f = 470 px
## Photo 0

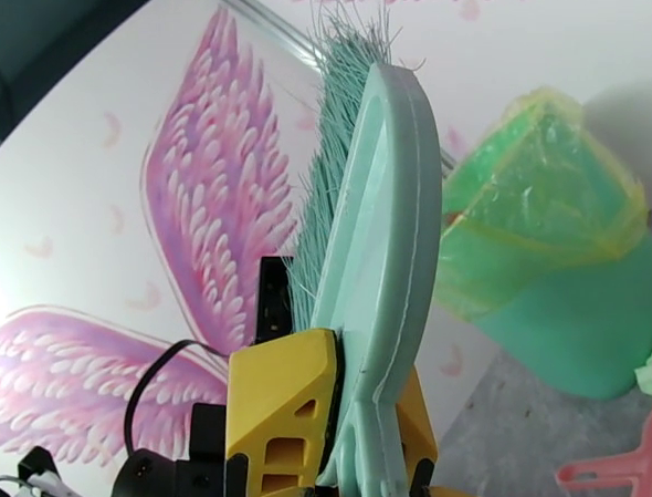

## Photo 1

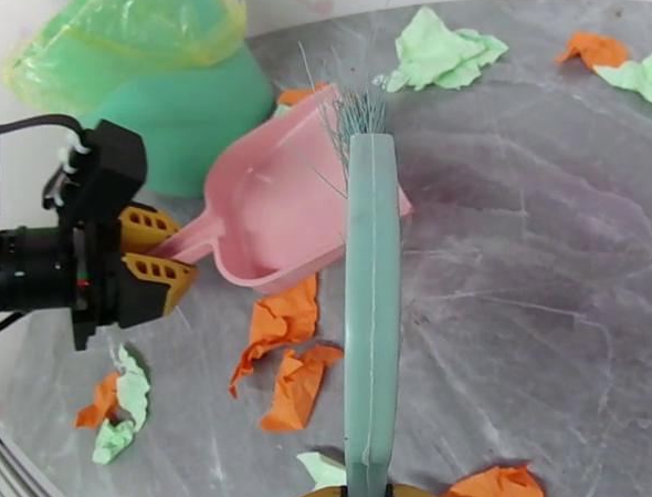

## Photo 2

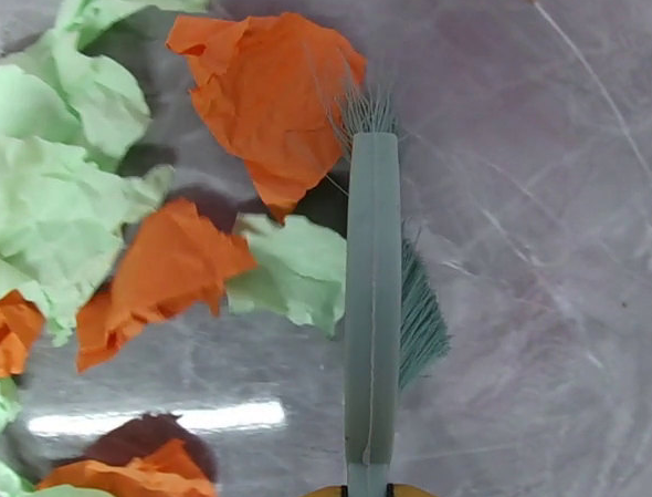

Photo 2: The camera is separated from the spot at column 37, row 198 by 147 mm.
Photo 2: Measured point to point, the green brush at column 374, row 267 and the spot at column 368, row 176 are 20 mm apart.
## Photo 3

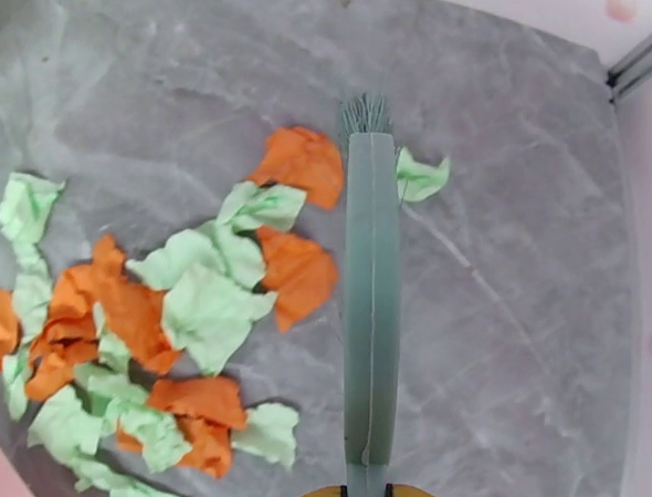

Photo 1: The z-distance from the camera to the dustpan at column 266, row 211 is 348 mm.
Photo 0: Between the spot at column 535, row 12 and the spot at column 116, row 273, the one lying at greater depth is the spot at column 116, row 273.
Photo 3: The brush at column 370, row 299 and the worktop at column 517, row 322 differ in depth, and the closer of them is the brush.
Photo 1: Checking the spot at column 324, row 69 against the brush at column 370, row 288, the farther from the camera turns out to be the spot at column 324, row 69.
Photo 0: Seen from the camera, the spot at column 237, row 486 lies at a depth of 112 mm.
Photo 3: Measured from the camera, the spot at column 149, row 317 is 346 mm away.
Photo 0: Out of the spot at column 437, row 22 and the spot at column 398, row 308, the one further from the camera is the spot at column 437, row 22.
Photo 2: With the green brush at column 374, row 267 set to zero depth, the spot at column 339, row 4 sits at 86 mm.
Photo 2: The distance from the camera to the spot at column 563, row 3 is 180 mm.
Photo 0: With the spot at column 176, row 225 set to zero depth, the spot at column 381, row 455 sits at -649 mm.
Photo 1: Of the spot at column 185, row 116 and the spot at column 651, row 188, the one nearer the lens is the spot at column 651, row 188.
